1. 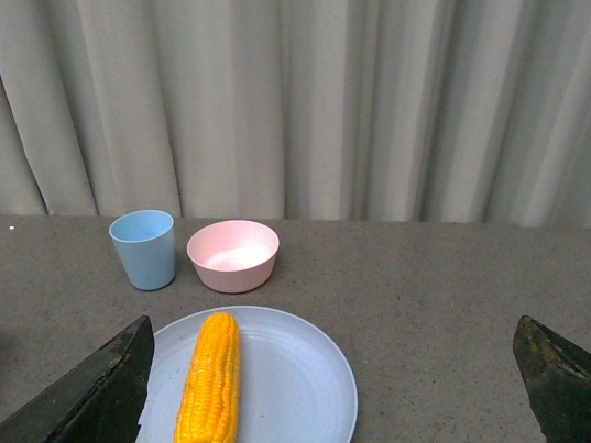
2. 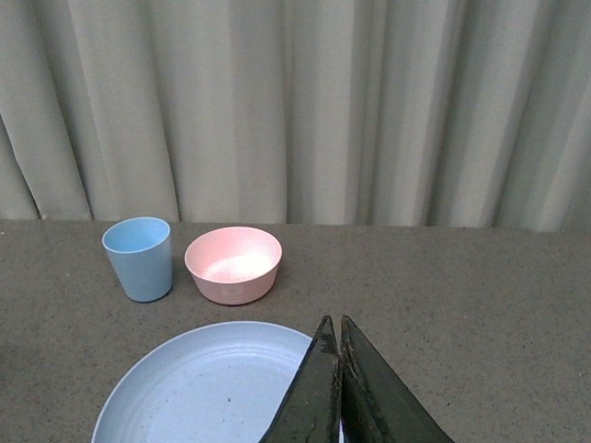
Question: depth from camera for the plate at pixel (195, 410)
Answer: 0.383 metres.

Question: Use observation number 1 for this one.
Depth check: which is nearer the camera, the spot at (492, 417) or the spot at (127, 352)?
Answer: The spot at (127, 352).

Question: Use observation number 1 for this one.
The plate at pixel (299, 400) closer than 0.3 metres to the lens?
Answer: Nope.

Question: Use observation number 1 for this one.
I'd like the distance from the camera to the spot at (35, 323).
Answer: 0.499 metres.

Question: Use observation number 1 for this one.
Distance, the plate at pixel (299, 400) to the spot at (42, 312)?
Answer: 0.332 metres.

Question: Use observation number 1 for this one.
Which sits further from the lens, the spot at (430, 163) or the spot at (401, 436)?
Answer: The spot at (430, 163).

